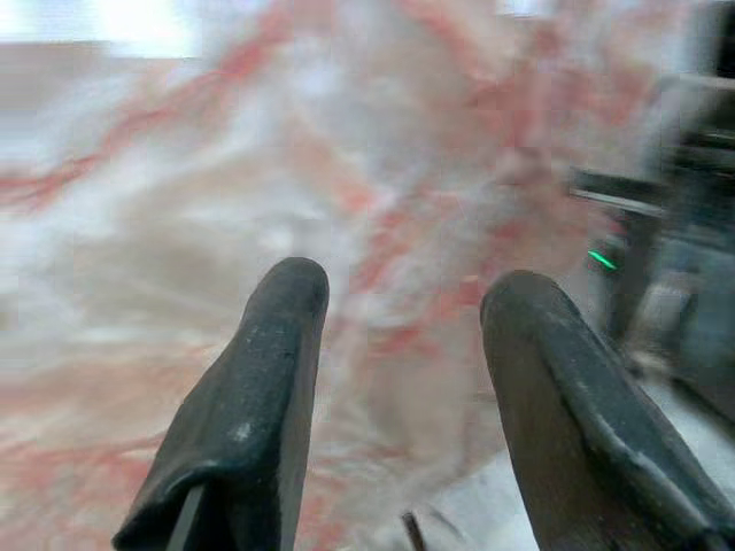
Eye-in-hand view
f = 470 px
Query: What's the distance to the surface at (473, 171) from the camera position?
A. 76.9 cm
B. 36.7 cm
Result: B
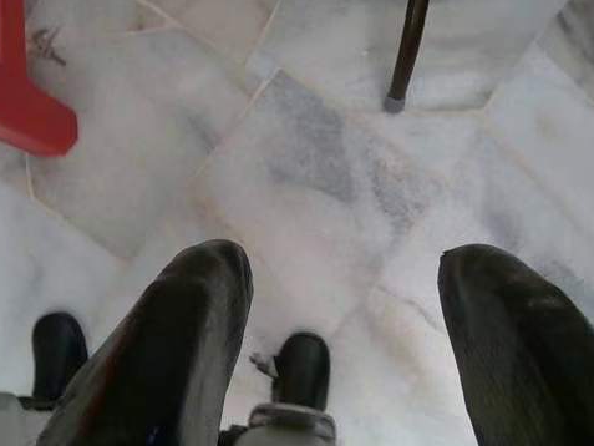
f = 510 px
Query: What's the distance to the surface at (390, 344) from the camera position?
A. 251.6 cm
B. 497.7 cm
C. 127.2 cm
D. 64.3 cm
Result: D
